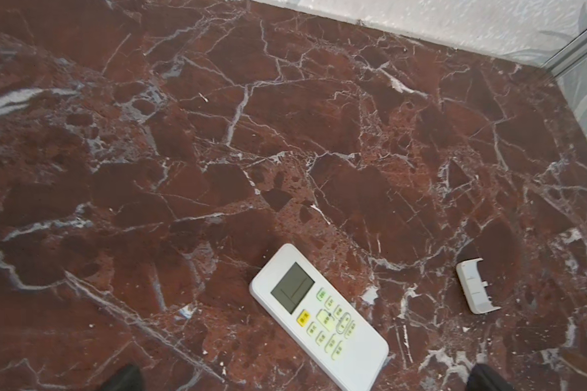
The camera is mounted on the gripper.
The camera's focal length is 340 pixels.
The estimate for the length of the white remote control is 13 cm.
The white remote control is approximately 5 cm in width.
